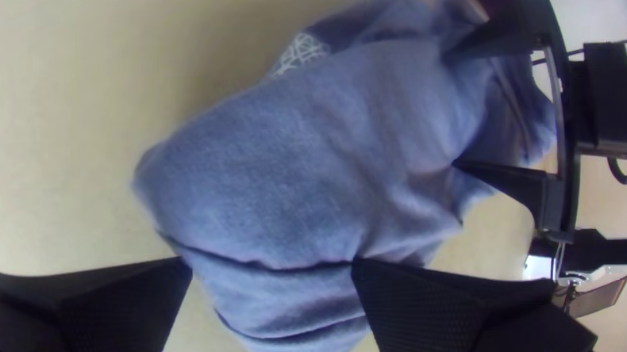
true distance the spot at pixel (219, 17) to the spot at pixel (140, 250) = 137 millimeters
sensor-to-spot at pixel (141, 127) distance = 113 millimeters
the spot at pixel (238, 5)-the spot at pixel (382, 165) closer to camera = the spot at pixel (382, 165)
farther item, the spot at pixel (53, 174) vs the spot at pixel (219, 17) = the spot at pixel (219, 17)
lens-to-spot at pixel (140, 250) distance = 109 millimeters
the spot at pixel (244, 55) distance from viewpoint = 140 millimeters
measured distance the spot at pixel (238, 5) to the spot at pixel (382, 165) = 126 millimeters
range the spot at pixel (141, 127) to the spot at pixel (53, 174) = 54 millimeters
